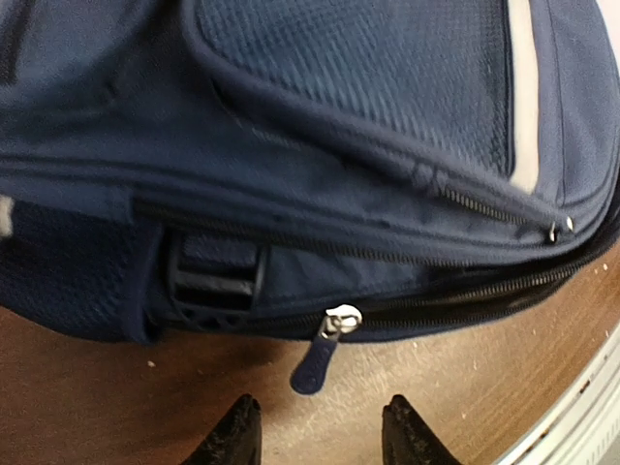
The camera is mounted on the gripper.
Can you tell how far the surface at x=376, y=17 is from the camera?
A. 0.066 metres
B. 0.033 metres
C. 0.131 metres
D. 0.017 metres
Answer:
A
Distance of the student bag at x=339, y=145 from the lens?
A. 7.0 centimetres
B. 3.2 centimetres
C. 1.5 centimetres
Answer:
A
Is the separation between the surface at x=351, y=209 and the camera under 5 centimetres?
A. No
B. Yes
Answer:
A
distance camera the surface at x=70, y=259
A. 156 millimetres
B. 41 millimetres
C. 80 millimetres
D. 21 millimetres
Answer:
C
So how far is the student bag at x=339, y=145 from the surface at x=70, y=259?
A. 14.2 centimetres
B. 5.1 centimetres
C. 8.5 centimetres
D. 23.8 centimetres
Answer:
C
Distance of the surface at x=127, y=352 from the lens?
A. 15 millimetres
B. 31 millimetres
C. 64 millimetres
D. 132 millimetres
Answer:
D
